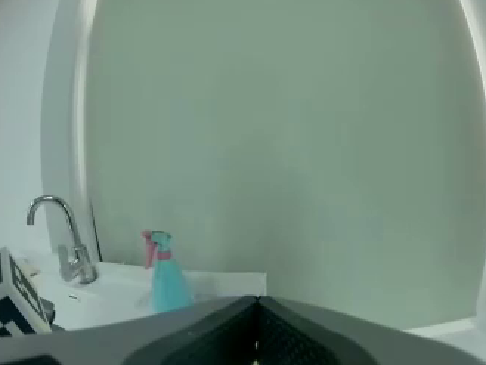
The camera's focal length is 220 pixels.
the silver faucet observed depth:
470 mm.
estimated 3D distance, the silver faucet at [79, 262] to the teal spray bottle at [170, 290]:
305 mm.
